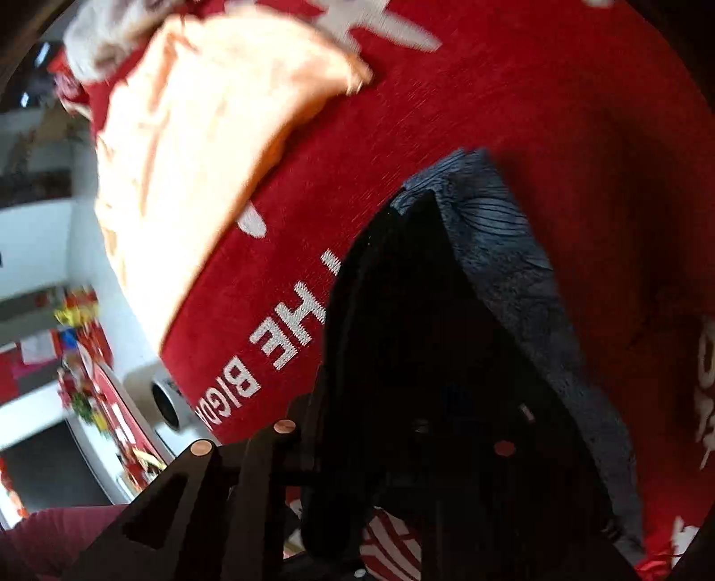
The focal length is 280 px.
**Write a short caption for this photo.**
A gripper hovers over fabrics spread on a printed covering.

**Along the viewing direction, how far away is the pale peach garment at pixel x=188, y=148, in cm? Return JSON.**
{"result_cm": 18.1}

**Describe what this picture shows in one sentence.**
A wrist or gripper camera looks down at a red surface with white lettering, where a peach cloth and a dark blue patterned cloth lie, with a cluttered room in the background.

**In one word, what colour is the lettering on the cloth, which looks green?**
White

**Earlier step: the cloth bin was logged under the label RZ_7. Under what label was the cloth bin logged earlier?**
The cloth bin was logged under the label RZ_7.

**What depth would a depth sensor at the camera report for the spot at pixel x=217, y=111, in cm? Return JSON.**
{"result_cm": 16.4}

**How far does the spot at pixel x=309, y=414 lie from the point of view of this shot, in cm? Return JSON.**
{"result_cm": 8.8}

